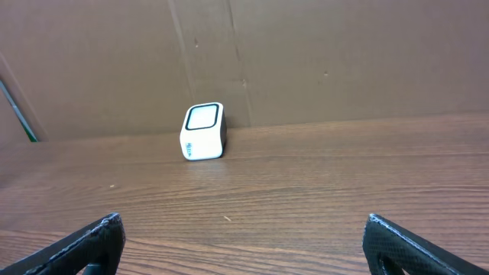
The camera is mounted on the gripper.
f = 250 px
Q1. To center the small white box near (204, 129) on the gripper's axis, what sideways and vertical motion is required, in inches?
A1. Left by 3.3 inches, then down by 5.4 inches.

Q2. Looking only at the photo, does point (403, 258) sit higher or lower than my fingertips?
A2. Lower.

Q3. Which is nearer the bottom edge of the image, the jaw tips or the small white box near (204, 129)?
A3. The jaw tips.

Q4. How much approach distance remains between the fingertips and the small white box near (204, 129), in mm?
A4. 417 millimetres.

